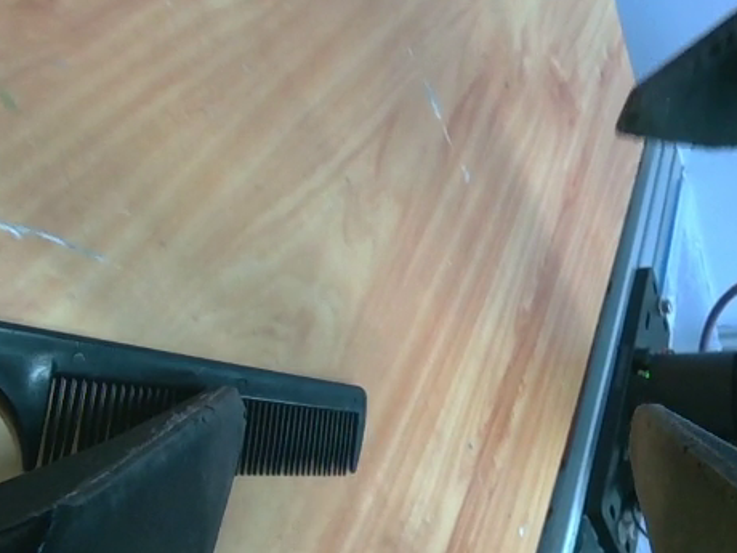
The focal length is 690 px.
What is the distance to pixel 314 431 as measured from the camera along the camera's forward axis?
17.8 cm

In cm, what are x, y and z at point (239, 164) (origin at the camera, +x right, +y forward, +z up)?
(-3.0, 17.1, 2.6)

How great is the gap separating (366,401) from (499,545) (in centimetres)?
10.9

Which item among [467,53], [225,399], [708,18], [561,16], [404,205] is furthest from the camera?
[708,18]

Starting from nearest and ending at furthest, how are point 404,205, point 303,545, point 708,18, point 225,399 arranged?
point 225,399
point 303,545
point 404,205
point 708,18

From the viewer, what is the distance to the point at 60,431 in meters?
0.13

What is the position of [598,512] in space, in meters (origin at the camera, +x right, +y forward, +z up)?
(0.120, 0.344, -0.123)

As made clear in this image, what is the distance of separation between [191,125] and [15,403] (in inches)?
2.77

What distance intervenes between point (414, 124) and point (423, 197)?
2.5cm

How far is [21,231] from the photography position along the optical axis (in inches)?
4.96

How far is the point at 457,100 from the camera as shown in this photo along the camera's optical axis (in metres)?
0.27

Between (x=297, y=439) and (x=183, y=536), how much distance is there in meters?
0.06

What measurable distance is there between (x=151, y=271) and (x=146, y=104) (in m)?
0.04

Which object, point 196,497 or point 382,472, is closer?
point 196,497

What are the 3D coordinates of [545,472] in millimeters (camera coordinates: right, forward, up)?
(81, 304, -89)

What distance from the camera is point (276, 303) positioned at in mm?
176

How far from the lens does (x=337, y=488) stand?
7.35 inches

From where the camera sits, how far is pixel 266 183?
17.8 centimetres

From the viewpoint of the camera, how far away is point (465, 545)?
239 mm

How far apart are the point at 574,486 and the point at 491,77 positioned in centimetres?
19.9

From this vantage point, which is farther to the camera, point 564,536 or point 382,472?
point 564,536

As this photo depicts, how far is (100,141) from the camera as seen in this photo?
5.54 inches

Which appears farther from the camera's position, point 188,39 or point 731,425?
point 731,425
